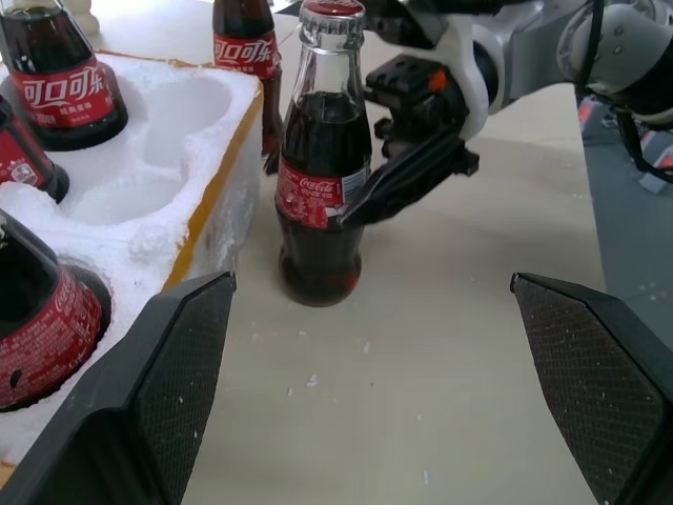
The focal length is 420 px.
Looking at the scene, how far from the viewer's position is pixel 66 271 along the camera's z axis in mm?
150

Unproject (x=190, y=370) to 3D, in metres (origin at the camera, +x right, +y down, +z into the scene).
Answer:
(-0.025, 0.020, 0.073)

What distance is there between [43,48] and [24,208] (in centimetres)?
10.0

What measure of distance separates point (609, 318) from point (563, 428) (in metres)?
0.026

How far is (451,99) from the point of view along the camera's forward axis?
0.733 feet

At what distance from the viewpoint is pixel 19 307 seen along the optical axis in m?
0.128

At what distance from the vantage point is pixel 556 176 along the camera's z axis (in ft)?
1.291

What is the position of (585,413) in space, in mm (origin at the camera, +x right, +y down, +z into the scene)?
(45, 29, 74)

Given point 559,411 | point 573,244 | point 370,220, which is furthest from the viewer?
point 573,244

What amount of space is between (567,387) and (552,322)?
0.043 ft

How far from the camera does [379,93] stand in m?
0.246

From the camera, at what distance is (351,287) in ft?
0.911

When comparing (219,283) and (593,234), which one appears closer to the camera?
(219,283)

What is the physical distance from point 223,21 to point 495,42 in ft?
0.633

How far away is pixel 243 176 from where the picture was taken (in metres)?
0.269

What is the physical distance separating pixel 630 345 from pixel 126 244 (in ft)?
0.586

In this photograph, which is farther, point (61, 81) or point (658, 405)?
point (61, 81)

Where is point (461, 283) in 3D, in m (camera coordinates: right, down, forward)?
(0.089, 0.020, 0.293)

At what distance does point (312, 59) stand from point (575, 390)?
161mm

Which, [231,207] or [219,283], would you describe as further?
[231,207]

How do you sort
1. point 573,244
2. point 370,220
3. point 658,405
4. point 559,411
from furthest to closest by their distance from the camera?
point 573,244 > point 370,220 > point 559,411 > point 658,405

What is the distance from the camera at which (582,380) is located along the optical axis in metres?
0.074

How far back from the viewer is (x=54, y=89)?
0.234 meters
